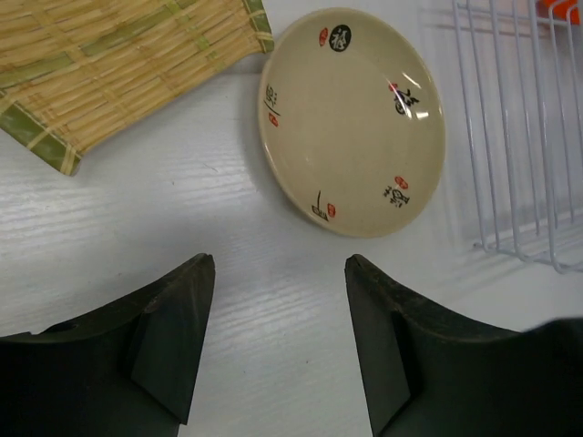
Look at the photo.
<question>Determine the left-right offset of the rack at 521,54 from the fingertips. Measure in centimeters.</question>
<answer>22.4 cm to the right or so.</answer>
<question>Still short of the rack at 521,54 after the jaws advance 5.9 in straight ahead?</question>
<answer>Yes.</answer>
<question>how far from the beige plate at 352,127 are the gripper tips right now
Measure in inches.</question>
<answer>That's about 5.4 in.</answer>
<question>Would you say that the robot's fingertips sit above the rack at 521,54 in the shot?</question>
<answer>No.</answer>
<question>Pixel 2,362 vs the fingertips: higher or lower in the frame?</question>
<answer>Pixel 2,362 is lower in the frame.</answer>
